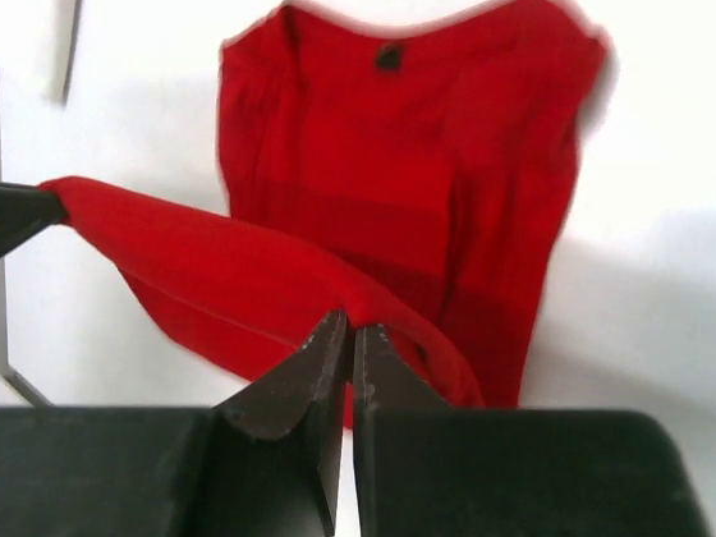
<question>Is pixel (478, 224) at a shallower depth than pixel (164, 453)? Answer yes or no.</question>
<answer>No</answer>
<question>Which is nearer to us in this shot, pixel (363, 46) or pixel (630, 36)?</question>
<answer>Pixel (630, 36)</answer>
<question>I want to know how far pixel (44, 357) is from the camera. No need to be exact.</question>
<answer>0.64 m</answer>
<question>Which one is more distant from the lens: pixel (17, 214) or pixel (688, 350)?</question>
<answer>Pixel (17, 214)</answer>
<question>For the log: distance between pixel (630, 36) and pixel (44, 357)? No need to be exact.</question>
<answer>0.70 m</answer>
